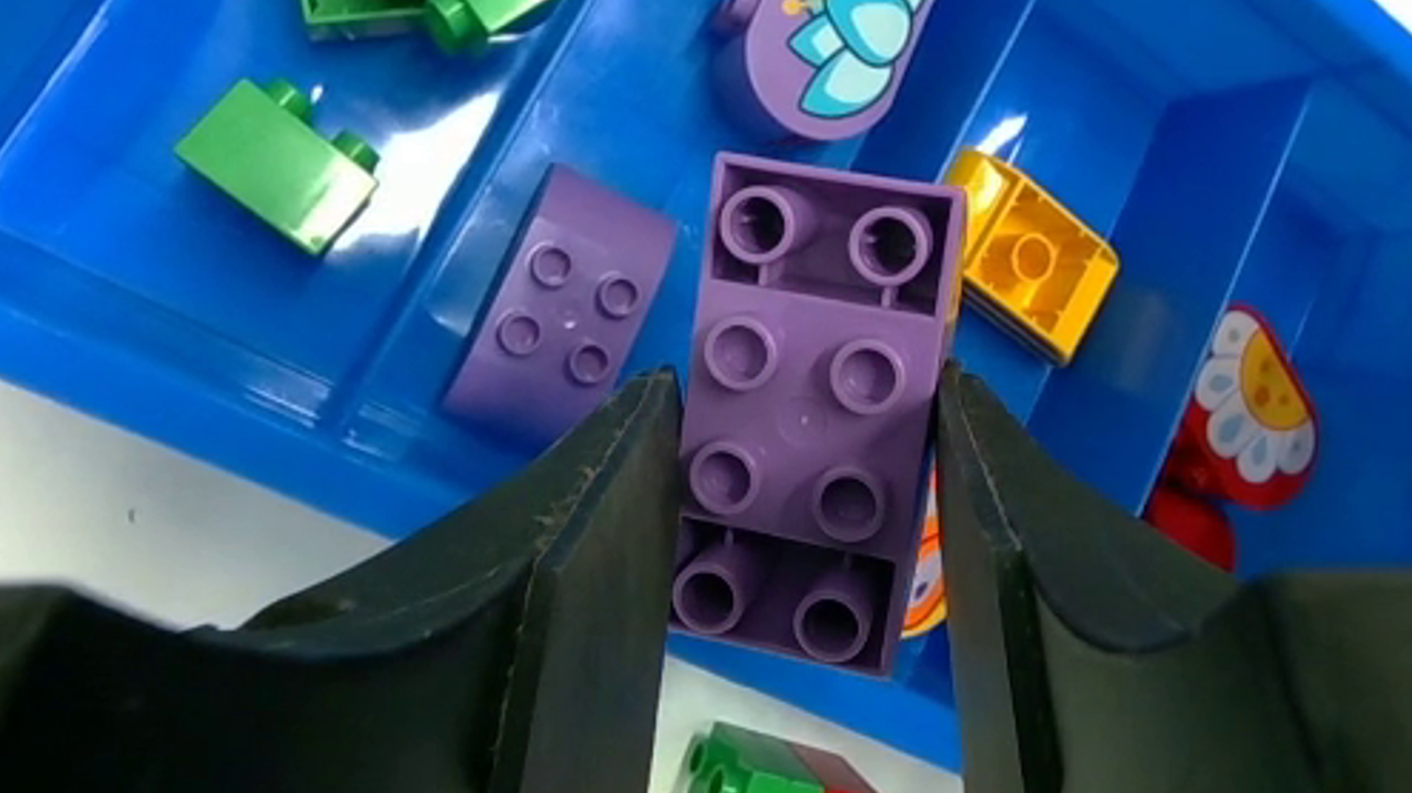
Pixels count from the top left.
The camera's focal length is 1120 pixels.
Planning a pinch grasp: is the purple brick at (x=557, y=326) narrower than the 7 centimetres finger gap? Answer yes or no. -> Yes
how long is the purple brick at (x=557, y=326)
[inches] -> ~2.3 inches
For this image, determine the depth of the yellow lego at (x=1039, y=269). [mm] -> ~296 millimetres
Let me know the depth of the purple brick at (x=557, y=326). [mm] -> ~243 millimetres
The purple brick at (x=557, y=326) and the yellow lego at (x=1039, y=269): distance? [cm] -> ~12.6 centimetres
